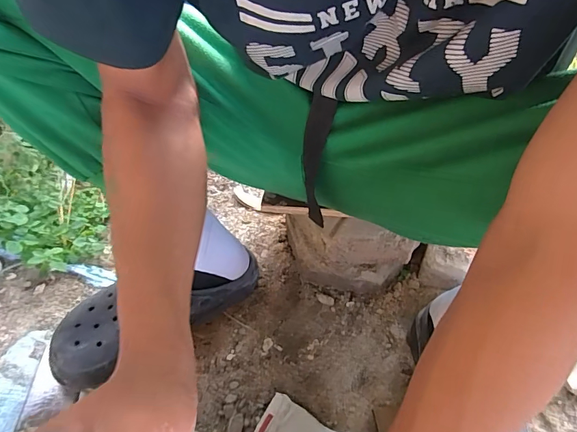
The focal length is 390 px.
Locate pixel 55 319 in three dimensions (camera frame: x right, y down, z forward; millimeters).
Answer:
(-312, 139, 574)

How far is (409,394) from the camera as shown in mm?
249

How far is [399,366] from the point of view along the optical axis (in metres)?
0.512

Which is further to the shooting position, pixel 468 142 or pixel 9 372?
pixel 9 372

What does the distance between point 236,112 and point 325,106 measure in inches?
3.76

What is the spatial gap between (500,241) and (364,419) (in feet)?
1.236

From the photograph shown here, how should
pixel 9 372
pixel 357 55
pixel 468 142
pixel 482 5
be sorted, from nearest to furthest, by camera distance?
pixel 482 5 → pixel 468 142 → pixel 357 55 → pixel 9 372

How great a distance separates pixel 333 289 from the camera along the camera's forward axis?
0.591m

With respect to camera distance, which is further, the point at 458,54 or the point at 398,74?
the point at 398,74

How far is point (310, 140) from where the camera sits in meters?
0.368

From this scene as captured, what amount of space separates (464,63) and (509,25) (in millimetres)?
31

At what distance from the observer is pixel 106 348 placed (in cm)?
48.7

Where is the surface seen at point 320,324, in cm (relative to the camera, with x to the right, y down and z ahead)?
(5.0, 15.5, 56.1)

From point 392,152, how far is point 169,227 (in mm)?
186

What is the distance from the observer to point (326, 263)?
0.564 m

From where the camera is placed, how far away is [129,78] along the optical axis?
1.001 feet

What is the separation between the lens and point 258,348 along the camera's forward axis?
21.53 inches

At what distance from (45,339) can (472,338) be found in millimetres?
554

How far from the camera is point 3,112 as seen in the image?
0.405 metres

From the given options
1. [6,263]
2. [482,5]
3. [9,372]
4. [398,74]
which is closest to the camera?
[482,5]

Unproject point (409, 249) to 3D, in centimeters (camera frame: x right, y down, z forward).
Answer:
(17.0, 4.6, 52.3)

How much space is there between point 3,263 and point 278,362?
42.8cm
